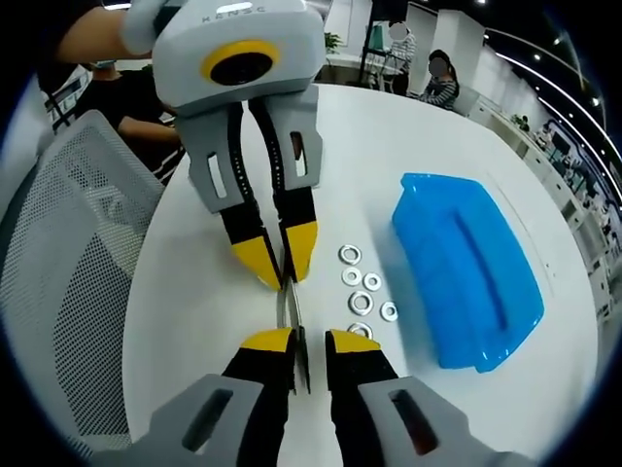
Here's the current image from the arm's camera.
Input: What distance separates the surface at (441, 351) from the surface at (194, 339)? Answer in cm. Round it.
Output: 19
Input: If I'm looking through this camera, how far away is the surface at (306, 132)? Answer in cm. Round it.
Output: 11
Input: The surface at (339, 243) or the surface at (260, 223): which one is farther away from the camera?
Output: surface at (339, 243)
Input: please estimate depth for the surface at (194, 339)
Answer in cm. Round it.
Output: 12
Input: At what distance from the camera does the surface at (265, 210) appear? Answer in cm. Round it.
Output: 19
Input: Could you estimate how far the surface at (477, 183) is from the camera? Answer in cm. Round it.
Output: 17
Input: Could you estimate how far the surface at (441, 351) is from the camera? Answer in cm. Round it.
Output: 12
